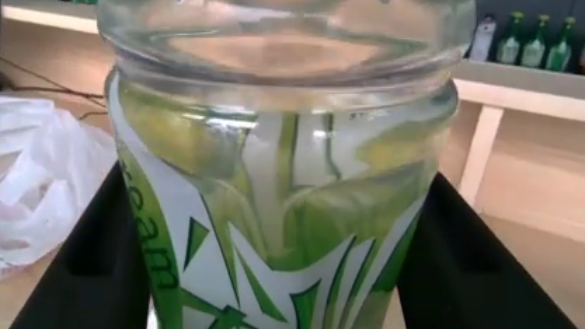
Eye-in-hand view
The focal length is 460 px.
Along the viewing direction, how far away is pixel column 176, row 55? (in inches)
2.8 in.
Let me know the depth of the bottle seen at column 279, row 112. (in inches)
2.8 in.
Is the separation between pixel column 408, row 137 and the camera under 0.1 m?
Yes.
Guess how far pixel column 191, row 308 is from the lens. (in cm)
8.6 cm.
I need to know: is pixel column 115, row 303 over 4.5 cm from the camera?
Yes.
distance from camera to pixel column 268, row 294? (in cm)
8.1 cm.
